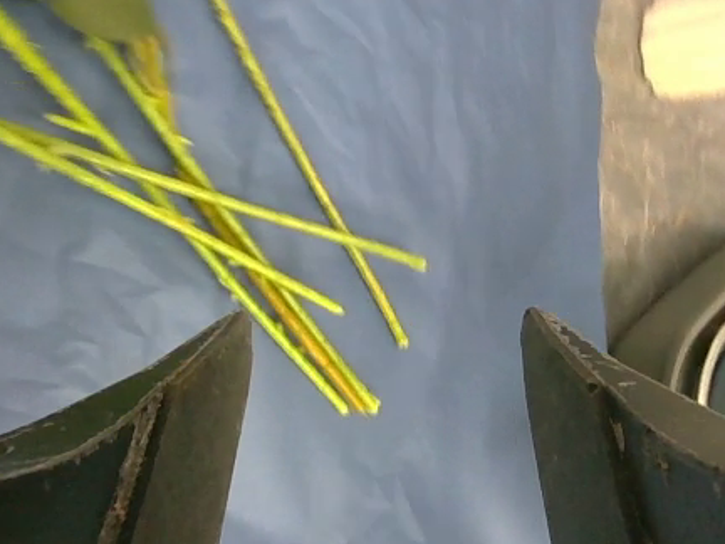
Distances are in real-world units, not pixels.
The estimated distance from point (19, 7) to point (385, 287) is 0.199 meters.
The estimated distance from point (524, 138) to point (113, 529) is 0.369 meters.
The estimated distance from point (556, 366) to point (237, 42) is 0.209 meters.
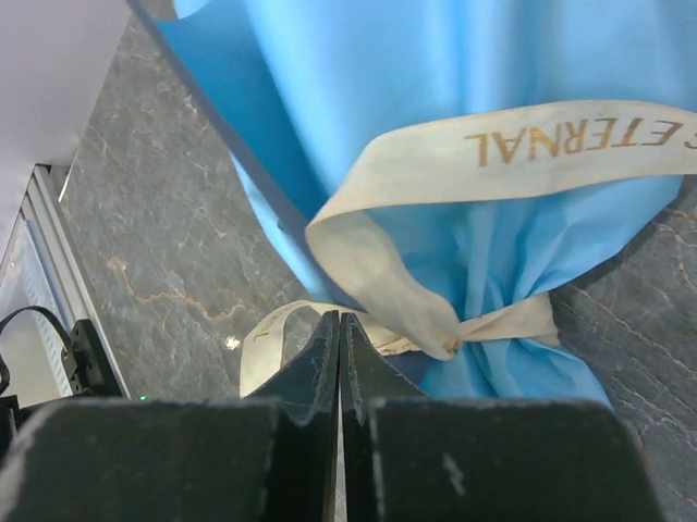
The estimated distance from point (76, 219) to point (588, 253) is 0.472 meters.
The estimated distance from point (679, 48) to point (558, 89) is 0.034 meters.
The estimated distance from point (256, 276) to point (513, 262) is 0.175 meters.
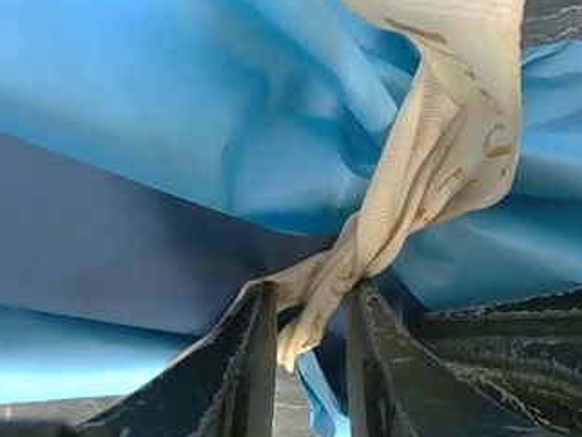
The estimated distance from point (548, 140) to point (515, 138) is 0.019 meters.
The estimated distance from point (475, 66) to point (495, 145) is 0.018 meters.
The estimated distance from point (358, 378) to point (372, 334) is 0.013 meters.
